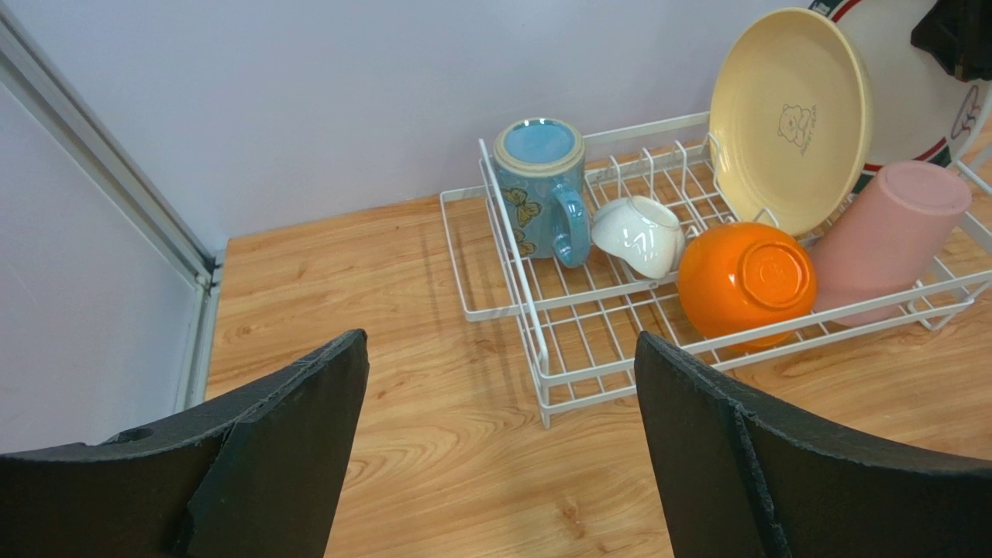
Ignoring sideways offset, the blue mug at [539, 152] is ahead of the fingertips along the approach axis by 30 centimeters.
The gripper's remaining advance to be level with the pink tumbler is 19 centimeters.
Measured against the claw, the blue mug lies right.
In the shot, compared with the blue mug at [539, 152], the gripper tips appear lower.
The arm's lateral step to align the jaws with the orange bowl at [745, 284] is 19 centimeters right.
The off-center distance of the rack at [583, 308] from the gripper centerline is 8 centimeters right.
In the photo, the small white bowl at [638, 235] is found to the right of the gripper.
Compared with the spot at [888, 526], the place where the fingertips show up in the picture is higher.
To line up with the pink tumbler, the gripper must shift right.
